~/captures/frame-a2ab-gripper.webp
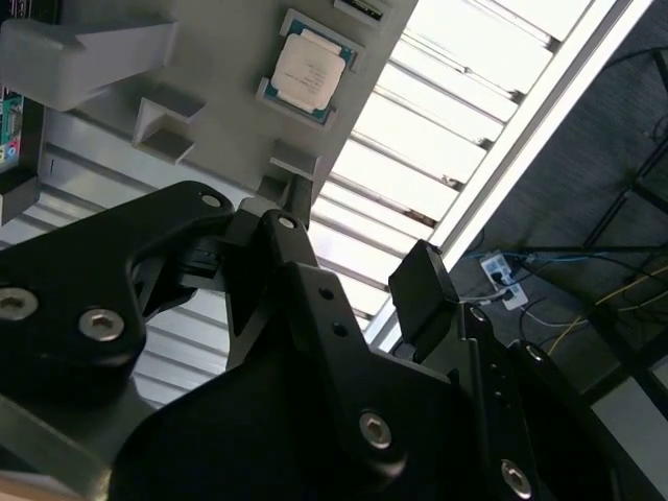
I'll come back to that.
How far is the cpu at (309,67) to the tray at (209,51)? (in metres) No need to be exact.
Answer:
About 0.07 m.
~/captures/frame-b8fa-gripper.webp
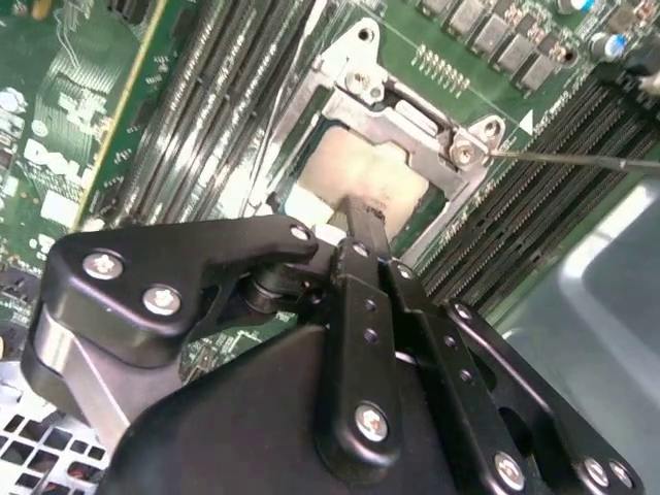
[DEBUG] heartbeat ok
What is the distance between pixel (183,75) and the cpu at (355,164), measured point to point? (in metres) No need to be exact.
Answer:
About 0.07 m.
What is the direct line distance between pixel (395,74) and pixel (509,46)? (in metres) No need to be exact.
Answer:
About 0.04 m.
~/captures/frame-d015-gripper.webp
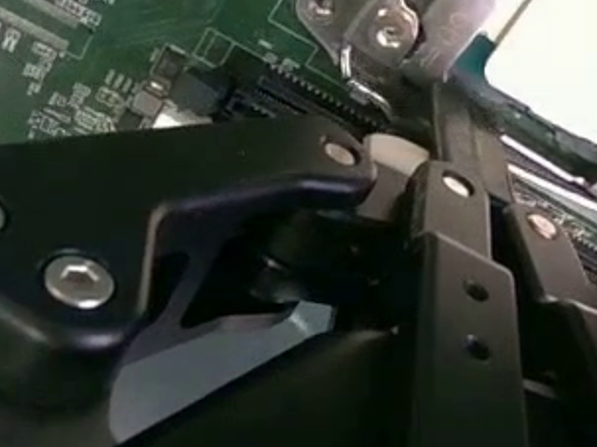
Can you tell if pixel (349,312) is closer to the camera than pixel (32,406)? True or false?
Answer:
False.
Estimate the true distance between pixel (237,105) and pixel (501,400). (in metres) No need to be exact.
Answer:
About 0.09 m.
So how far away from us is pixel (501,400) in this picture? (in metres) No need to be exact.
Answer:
About 0.08 m.
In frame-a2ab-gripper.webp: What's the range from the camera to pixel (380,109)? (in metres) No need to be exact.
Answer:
About 0.31 m.
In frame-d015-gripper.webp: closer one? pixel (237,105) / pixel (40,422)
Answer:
Pixel (40,422).
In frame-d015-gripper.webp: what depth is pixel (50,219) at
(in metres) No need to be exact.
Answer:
About 0.08 m.
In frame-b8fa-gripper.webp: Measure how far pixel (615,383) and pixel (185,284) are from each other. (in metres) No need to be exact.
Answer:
About 0.14 m.
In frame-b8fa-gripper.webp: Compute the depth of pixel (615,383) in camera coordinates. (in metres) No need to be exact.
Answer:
About 0.13 m.
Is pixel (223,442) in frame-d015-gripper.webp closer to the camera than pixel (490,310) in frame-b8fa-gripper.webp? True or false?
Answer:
True.
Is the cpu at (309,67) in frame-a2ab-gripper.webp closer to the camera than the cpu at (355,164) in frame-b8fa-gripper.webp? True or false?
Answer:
False.
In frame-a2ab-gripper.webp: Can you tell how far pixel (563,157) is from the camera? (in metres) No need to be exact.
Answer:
About 1.16 m.
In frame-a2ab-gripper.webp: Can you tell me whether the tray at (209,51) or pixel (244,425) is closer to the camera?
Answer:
Pixel (244,425).
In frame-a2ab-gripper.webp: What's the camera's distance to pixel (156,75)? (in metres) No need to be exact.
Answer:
About 0.30 m.
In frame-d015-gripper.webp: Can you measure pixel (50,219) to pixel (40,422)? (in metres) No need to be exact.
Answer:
About 0.02 m.
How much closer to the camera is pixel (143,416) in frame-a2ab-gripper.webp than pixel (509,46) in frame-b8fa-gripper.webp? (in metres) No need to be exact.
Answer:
0.07 m.
